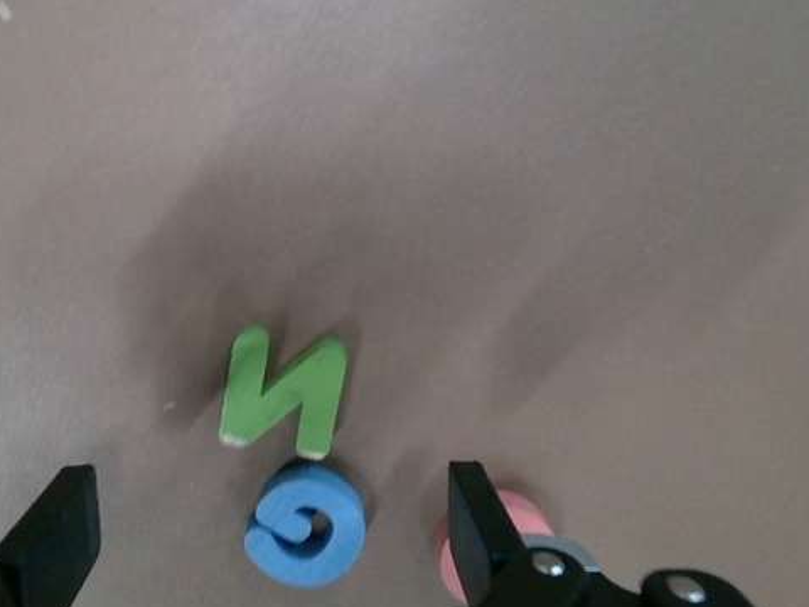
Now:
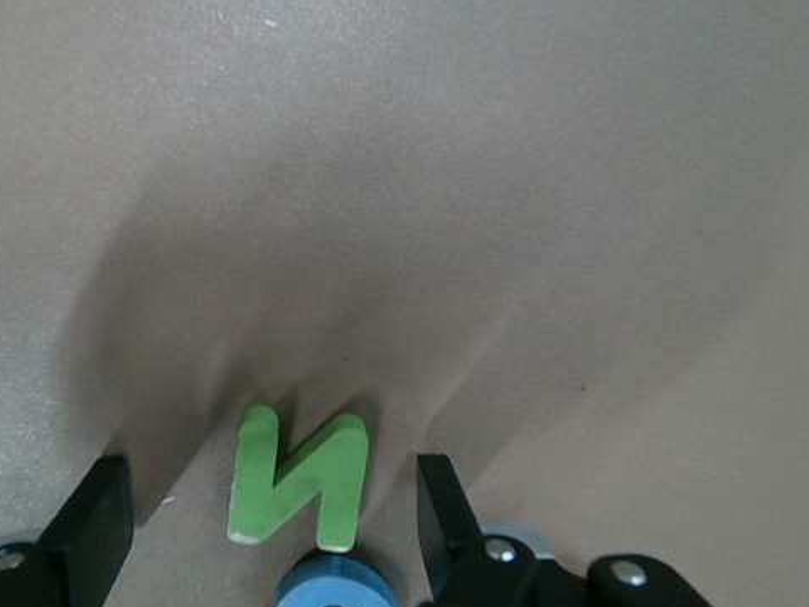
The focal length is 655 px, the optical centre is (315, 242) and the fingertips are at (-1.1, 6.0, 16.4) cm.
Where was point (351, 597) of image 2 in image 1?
[324, 500]
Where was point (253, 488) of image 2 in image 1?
[243, 396]
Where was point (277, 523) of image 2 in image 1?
[262, 428]
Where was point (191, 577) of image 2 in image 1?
[185, 476]
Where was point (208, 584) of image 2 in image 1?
[199, 482]
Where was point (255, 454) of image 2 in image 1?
[246, 366]
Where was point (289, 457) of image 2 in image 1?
[276, 372]
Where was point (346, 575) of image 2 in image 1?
[321, 480]
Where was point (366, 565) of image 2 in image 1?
[340, 474]
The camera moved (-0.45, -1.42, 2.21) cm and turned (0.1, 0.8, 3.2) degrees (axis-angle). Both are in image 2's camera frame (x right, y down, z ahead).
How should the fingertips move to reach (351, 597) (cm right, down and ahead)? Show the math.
Same point in image 1: (324, 500)
Lens distortion: small
With the camera's turn undone = (324, 500) rotated by (-0.1, -0.8, -3.2) degrees = (329, 501)
Parallax in y = 501 − 597 = -96 px
Pixels from centre = 501 − 242 = 259 px
Depth = (focal length × move down − pixels from centre × move ahead) / parallax = (655 × (-1.42) − 259 × 2.21) / (-96) = (-930.1 − 572.39) / (-96) = -1502.49 / (-96) = 15.7 cm
Right of the camera ≈ 0.9 cm
Down from the camera ≈ 8.7 cm
Offset = (right, down, depth) − fingertips = (0.9, 8.7, 15.7) − (-1.1, 6.0, 16.4) = (2.0, 2.7, -0.7) cm
Would the fingertips close on that exact spot? no
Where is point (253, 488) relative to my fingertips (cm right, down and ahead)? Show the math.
Same point in image 1: (243, 396)
Lens distortion: small
With the camera's turn undone = (243, 396) rotated by (-0.1, -0.8, -3.2) degrees = (242, 401)
Parallax in y = 401 − 488 = -87 px
Pixels from centre = 401 − 242 = 159 px
Depth = (focal length × move down − pixels from centre × move ahead) / parallax = (655 × (-1.42) − 159 × 2.21) / (-87) = (-930.1 − 351.39) / (-87) = -1281.49 / (-87) = 14.7 cm
Right of the camera = (x − centre x) × depth / focal length = (253 − 315) × 14.7 / 655 = -1.4 cm
Down from the camera = (y − centre y) × depth / focal length = (488 − 242) × 14.7 / 655 = 5.5 cm
Offset = (right, down, depth) − fingertips = (-1.4, 5.5, 14.7) − (-1.1, 6.0, 16.4) = (-0.3, -0.5, -1.7) cm
Would the fingertips close on that exact spot? yes
